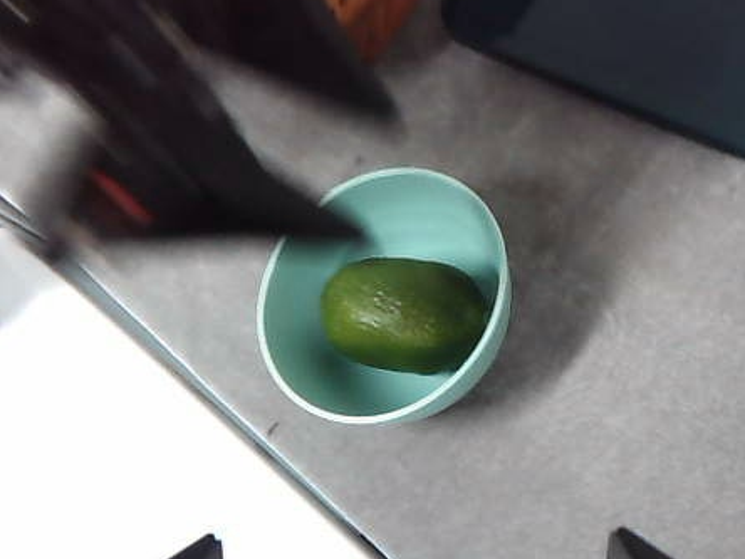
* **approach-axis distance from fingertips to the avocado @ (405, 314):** 0.213 metres.
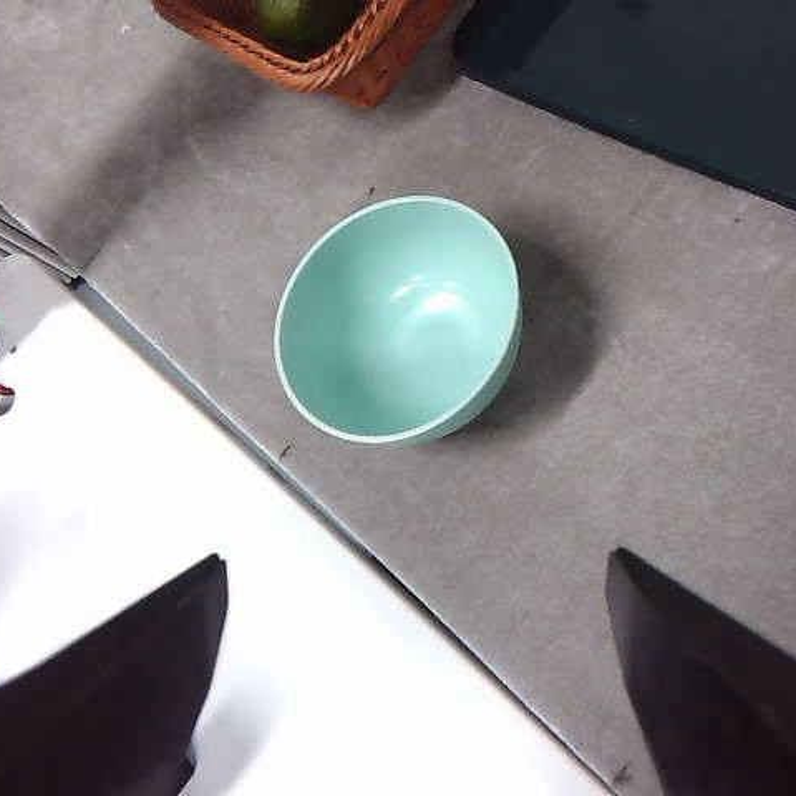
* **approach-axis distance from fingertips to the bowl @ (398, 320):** 0.274 metres.
